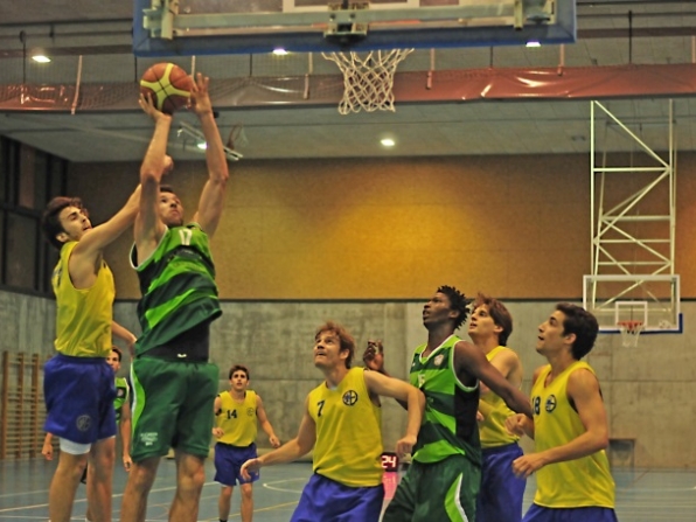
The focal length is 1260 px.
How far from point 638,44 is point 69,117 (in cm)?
1103

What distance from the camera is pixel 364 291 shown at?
94.8ft

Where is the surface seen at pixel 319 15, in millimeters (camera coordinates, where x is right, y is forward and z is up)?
(-192, 8479, 1644)

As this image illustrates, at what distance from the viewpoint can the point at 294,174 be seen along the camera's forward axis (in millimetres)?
29375

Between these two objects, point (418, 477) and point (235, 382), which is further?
point (235, 382)

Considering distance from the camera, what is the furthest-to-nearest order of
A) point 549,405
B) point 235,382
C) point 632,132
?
point 632,132
point 235,382
point 549,405

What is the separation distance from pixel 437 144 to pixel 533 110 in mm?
3921

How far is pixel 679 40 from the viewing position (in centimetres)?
2113

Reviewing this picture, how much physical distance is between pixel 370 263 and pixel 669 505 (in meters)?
12.8

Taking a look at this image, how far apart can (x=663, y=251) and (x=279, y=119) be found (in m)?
9.06

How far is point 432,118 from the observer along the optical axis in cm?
2492

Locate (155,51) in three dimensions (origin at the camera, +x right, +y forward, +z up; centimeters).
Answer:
(-130, 856, 141)

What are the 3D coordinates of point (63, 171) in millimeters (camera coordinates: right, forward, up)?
(-6727, 29998, 2128)

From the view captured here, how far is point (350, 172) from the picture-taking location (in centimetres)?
2916

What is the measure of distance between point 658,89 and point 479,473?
13.4 metres

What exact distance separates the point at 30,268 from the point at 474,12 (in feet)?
72.0

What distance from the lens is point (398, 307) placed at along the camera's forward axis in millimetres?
28567

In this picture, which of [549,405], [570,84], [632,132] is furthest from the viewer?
[632,132]

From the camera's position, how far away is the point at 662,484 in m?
21.7

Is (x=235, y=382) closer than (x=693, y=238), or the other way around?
(x=235, y=382)

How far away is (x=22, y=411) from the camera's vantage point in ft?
88.5

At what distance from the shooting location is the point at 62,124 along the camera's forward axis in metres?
25.8

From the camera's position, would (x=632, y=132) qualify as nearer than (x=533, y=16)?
No
